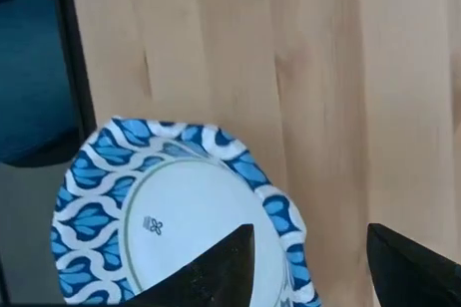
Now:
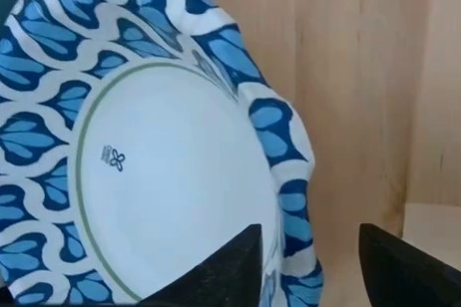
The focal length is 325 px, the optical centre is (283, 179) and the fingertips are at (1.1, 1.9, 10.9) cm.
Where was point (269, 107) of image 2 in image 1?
[275, 201]
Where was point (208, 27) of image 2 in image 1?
[231, 154]
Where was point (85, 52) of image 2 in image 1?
[135, 159]
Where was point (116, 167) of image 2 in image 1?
[155, 232]
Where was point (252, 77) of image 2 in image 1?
[263, 182]
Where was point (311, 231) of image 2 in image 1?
[309, 273]
